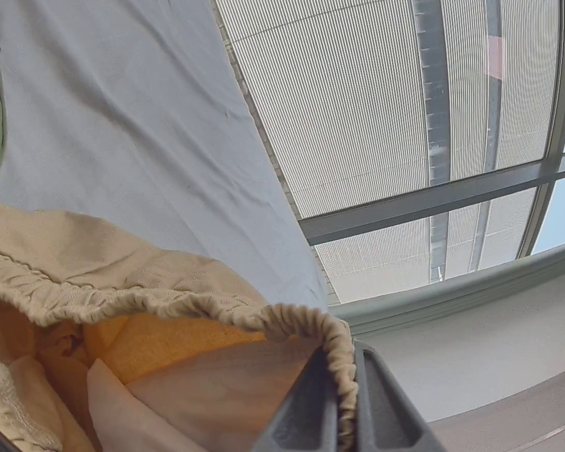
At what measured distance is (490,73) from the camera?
91.0 centimetres

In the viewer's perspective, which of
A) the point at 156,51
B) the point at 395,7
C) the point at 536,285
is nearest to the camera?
the point at 156,51

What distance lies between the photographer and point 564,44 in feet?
2.250

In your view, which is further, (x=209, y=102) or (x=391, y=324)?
(x=391, y=324)

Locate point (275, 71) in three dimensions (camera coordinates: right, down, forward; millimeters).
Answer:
(-52, -646, 1028)

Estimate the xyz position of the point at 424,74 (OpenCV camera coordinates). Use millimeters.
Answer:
(617, -685, 974)

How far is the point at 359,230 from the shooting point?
1450 millimetres

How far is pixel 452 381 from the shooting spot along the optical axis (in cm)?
155.9

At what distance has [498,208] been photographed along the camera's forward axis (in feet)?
4.456

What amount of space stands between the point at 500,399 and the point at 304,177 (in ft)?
6.777

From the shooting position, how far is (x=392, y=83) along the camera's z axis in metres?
1.019

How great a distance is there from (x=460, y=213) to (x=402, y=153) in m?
0.559

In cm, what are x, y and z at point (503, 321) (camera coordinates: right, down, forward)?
(174.2, 82.9, 164.2)

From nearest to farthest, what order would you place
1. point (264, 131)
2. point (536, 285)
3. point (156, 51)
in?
1. point (156, 51)
2. point (264, 131)
3. point (536, 285)

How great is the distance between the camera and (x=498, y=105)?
1.010 meters

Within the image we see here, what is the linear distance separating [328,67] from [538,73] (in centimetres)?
114.5

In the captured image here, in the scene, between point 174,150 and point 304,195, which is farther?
point 304,195

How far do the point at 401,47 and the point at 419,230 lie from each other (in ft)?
3.379

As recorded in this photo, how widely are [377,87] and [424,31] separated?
328mm

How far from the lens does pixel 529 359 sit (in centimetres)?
137.2

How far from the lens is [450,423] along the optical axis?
1.646 meters

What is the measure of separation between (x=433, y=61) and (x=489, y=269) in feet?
5.093

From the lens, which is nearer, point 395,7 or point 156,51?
point 156,51
